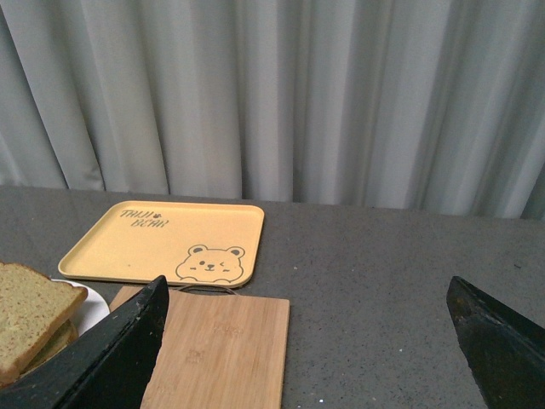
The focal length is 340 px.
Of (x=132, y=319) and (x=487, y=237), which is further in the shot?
(x=487, y=237)

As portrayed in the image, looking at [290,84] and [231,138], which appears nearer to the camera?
[290,84]

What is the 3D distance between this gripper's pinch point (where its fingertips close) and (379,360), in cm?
34.8

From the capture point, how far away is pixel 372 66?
604mm

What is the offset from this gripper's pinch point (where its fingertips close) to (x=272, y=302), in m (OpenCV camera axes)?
(-0.009, 0.101, 0.349)

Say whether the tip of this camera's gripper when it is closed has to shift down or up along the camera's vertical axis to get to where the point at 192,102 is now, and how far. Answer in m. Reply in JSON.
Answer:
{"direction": "up", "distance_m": 0.217}

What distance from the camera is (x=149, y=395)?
340mm

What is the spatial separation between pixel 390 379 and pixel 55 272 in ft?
1.654

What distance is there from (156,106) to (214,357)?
1.611 ft

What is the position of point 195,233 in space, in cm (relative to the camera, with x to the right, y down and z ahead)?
(-14.0, 4.4, 61.2)

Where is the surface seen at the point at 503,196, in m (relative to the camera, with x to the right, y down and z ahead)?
(0.461, -0.024, 0.671)

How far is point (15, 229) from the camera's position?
62.9 centimetres

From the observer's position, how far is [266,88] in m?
0.607

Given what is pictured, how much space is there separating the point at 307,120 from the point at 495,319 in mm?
617

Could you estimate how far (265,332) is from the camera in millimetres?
406

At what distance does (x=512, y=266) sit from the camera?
535mm

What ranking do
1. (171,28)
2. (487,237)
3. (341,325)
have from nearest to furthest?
1. (341,325)
2. (171,28)
3. (487,237)

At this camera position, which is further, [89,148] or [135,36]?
[89,148]

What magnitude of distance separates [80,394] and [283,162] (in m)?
0.631

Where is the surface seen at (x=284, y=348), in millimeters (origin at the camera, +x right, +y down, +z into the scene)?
(14, 160, 388)

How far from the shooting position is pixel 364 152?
688 millimetres

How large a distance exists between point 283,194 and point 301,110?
0.573 feet

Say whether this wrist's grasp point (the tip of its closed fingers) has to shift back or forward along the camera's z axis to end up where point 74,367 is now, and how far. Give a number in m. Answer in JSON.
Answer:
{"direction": "back", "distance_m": 0.036}

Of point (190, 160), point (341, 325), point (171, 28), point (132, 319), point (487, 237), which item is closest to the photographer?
point (132, 319)

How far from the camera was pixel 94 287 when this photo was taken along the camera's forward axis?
499mm

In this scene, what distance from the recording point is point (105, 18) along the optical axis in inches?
21.38

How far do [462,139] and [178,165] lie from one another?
1.839 feet
